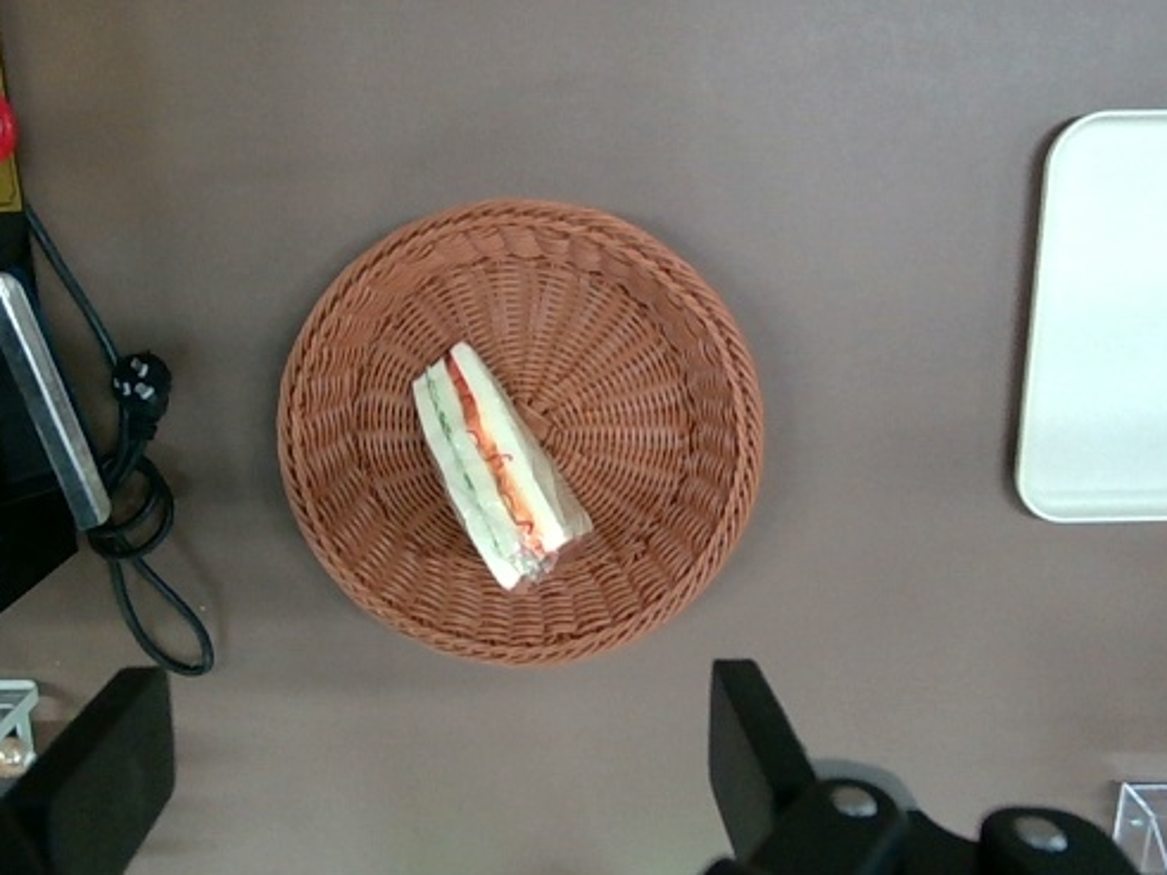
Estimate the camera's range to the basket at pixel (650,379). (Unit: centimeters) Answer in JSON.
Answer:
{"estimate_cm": 59.0}
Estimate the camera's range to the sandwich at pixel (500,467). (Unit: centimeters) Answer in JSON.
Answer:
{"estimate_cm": 51.9}
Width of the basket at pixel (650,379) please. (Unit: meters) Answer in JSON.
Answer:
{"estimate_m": 0.292}
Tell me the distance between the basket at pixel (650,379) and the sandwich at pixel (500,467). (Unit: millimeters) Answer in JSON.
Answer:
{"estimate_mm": 125}
